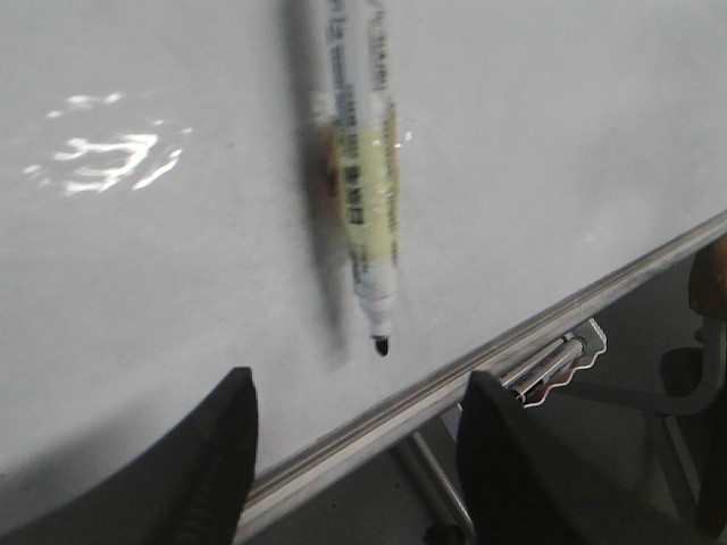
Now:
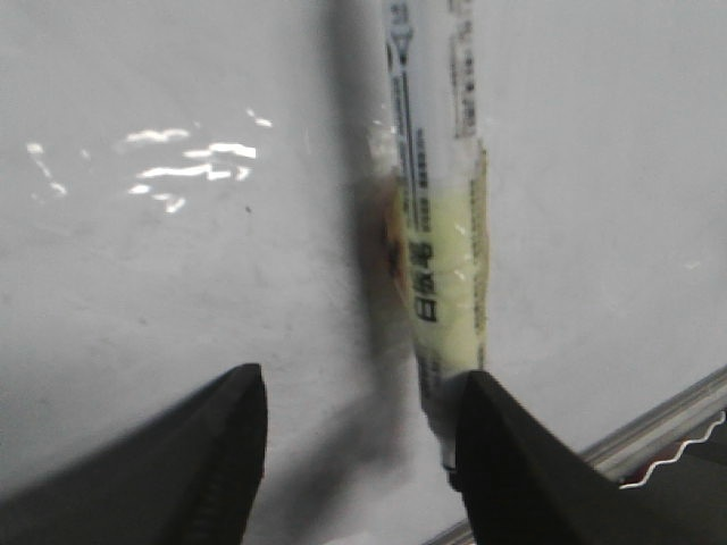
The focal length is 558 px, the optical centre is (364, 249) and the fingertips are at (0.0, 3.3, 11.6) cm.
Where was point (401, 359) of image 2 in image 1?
[340, 265]
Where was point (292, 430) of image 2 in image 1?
[262, 315]
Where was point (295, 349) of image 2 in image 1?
[263, 253]
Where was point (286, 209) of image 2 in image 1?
[256, 146]
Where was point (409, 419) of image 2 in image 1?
[347, 313]
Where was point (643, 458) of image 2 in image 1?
[525, 354]
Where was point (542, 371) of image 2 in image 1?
[442, 281]
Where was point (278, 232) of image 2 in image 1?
[251, 163]
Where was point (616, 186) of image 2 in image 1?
[493, 139]
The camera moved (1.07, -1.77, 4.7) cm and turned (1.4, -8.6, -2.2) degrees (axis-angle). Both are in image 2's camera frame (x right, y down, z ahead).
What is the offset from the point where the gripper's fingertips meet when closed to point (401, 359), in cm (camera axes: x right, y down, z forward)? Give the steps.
Same point in image 1: (340, 265)
Lens distortion: small
With the camera's turn undone = (340, 265) rotated by (-1.4, 8.6, 2.2) degrees = (423, 279)
Parallax in y = 279 - 359 = -80 px
Pixels from centre = 279 - 249 = 30 px
Depth = (focal length · move down - pixels from centre · move ahead) / parallax = (558 · (-1.77) - 30 · 4.7) / (-80) = (-987.66 - 141) / (-80) = -1128.66 / (-80) = 14.1 cm
Right of the camera = (x - centre x) · depth / focal length = (401 - 364) · 14.1 / 558 = 0.9 cm
Down from the camera = (y - centre y) · depth / focal length = (359 - 249) · 14.1 / 558 = 2.8 cm
Offset = (right, down, depth) - fingertips = (0.9, 2.8, 14.1) - (0.0, 3.3, 11.6) = (0.9, -0.5, 2.5) cm
Would closing now pinch that exact spot? no
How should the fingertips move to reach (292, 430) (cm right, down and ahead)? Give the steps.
Same point in image 1: (262, 315)
Lens distortion: small
With the camera's turn undone = (262, 315) rotated by (-1.4, 8.6, 2.2) degrees = (344, 325)
Parallax in y = 325 - 430 = -105 px
Pixels from centre = 325 - 249 = 76 px
Depth = (focal length · move down - pixels from centre · move ahead) / parallax = (558 · (-1.77) - 76 · 4.7) / (-105) = (-987.66 - 357.2) / (-105) = -1344.86 / (-105) = 12.8 cm
Right of the camera = (x - centre x) · depth / focal length = (292 - 364) · 12.8 / 558 = -1.7 cm
Down from the camera = (y - centre y) · depth / focal length = (430 - 249) · 12.8 / 558 = 4.2 cm
Offset = (right, down, depth) - fingertips = (-1.7, 4.2, 12.8) - (0.0, 3.3, 11.6) = (-1.7, 0.9, 1.2) cm
Would closing now pinch that exact spot? maybe
